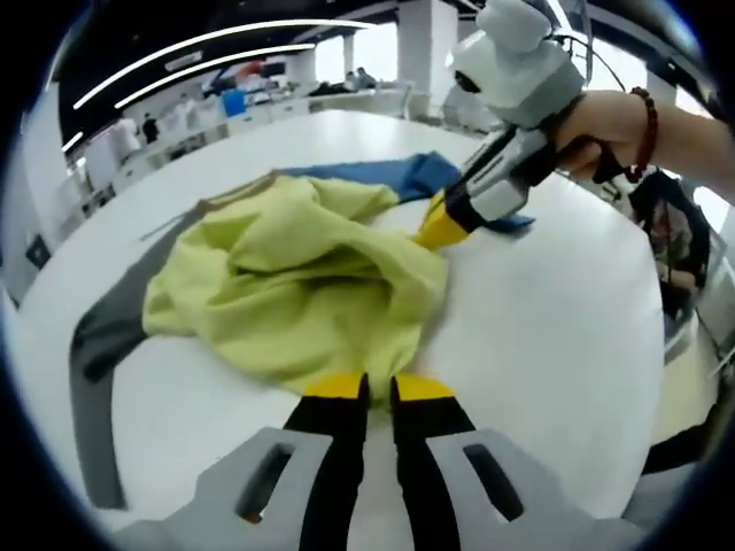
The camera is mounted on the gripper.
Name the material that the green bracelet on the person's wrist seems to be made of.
The bracelet is dark red rather than green, and it seems to be made of beads, though their material isn't clear.

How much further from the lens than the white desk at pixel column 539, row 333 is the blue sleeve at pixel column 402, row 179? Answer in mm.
Roughly 153 millimetres.

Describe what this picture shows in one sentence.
A wide-angle view from a gripper shows a crumpled garment with a yellow-green body, a blue sleeve and a grey sleeve on a white table, while a person's hand holds a second yellow-tipped gripper against it in a large office-like room.

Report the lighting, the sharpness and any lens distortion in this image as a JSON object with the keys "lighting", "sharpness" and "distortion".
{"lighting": "bright indoor light from ceiling strips and windows", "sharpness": "somewhat soft, with a blurry background", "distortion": "strong fisheye curvature with dark corners"}

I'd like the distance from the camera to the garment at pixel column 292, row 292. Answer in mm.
Roughly 127 millimetres.

